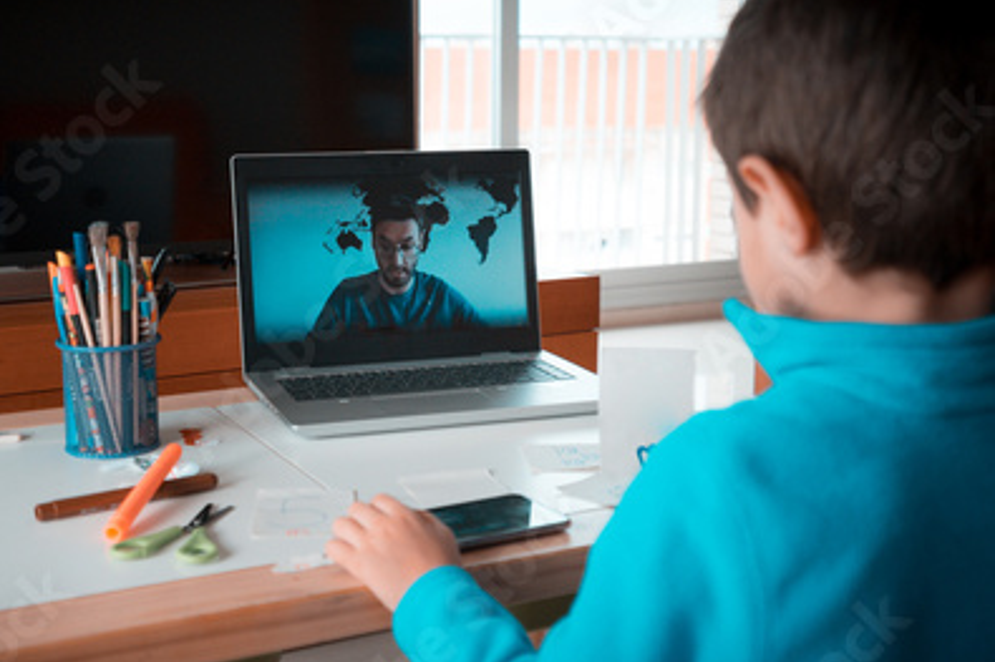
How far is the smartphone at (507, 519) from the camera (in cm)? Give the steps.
Edges: (428, 510), (569, 523)
Actual span across the line of sight ≈ 11.4 cm
Apparent span = √((569 − 428)² + (523 − 510)²) = 142 px
Focal length ≈ 1130 px
Depth = focal length × actual span / apparent span = 1130 × 11.4 / 142 = 90.7 cm
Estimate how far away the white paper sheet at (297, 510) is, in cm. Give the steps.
Edges: (253, 512), (345, 512)
Actual span across the line of sight ≈ 7.7 cm
Apparent span = 345 − 253 = 92 px
Depth = focal length × actual span / apparent span = 1130 × 7.7 / 92 = 94.6 cm
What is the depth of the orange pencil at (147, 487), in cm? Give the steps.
Edges: (176, 443), (108, 543)
Actual span across the line of sight ≈ 10.0 cm
Apparent span = √((176 − 108)² + (543 − 443)²) = 121 px
Depth = focal length × actual span / apparent span = 1130 × 10.0 / 121 = 93.4 cm
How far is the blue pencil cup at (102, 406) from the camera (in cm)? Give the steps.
Edges: (108, 346), (108, 458)
Actual span across the line of sight ≈ 11.1 cm
Apparent span = 458 − 346 = 112 px
Depth = focal length × actual span / apparent span = 1130 × 11.1 / 112 = 112.0 cm
